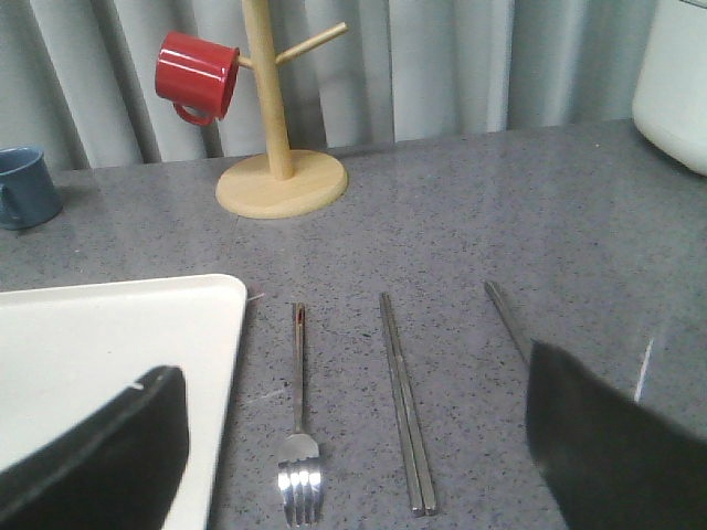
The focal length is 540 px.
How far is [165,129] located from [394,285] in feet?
1.348

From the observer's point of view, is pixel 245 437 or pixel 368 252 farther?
pixel 368 252

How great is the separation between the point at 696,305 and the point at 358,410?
269 millimetres

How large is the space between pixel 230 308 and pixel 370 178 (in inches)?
9.97

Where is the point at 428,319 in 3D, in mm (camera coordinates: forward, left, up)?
(422, -60, -52)

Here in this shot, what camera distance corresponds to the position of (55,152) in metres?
0.711

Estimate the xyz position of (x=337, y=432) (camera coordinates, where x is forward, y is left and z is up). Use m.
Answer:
(0.343, 0.008, -0.113)

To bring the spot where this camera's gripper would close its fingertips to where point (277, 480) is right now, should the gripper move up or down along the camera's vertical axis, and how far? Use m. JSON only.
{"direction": "down", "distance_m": 0.101}

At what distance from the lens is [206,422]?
1.164 ft

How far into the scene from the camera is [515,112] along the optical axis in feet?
2.355

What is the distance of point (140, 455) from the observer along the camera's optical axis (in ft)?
0.304

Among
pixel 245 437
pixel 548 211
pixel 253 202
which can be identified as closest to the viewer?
pixel 245 437

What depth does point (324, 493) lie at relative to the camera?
0.310 metres

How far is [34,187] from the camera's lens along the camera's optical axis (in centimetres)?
57.6

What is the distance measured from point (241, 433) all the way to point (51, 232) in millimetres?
359

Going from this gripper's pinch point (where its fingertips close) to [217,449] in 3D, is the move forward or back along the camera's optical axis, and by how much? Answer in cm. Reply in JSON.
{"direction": "forward", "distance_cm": 20.6}

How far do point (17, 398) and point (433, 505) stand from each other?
293 mm

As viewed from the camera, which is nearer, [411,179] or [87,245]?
[87,245]

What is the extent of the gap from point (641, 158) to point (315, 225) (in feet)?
1.230

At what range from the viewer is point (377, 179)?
0.621m

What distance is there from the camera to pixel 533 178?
1.958ft

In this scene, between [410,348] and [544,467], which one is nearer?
[544,467]

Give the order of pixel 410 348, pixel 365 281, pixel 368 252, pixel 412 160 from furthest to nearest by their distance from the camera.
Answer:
pixel 412 160, pixel 368 252, pixel 365 281, pixel 410 348

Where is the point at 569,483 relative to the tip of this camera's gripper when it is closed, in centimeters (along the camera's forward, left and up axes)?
(-1.8, -3.6, -1.0)

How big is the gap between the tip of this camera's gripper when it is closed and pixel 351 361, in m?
0.279

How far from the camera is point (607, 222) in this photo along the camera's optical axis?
514 mm

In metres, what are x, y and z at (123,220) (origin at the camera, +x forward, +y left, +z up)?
(0.586, 0.243, 0.034)
